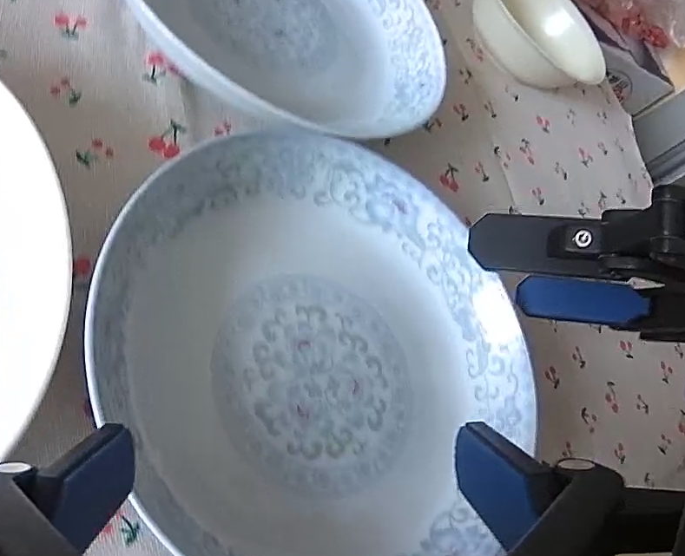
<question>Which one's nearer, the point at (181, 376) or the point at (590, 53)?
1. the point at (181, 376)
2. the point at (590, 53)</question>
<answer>1</answer>
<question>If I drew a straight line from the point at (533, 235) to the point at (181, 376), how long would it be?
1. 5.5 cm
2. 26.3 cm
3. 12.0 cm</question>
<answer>3</answer>
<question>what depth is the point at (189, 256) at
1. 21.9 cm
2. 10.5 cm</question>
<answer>1</answer>
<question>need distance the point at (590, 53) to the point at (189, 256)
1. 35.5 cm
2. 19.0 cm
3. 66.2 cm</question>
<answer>1</answer>
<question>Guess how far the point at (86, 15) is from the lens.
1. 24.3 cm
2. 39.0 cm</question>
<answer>1</answer>
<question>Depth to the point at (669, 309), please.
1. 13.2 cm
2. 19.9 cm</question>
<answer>2</answer>
